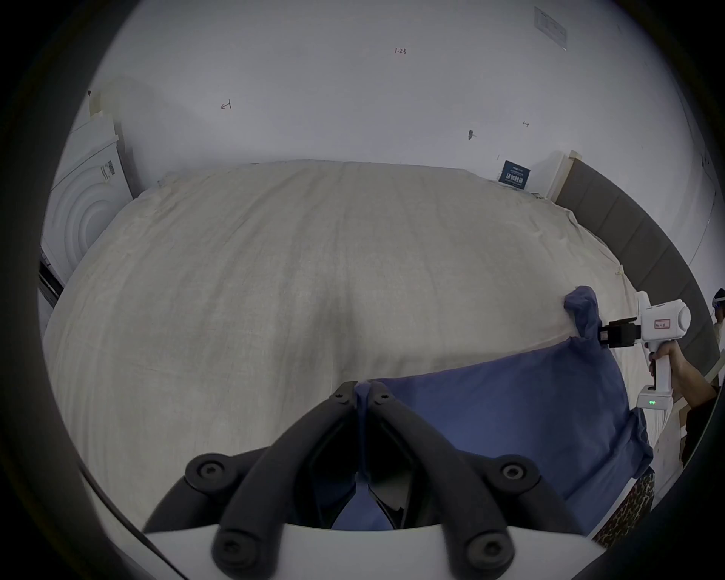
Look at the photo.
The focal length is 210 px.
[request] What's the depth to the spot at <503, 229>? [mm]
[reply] Depth: 443 mm.
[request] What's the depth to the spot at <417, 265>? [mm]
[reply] That's 319 mm.
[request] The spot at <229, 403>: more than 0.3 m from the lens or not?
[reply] no
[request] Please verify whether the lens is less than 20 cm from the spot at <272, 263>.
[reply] no
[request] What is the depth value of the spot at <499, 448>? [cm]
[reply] Roughly 14.8 cm.
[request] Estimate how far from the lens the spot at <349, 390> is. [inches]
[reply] I'd say 3.8 in.
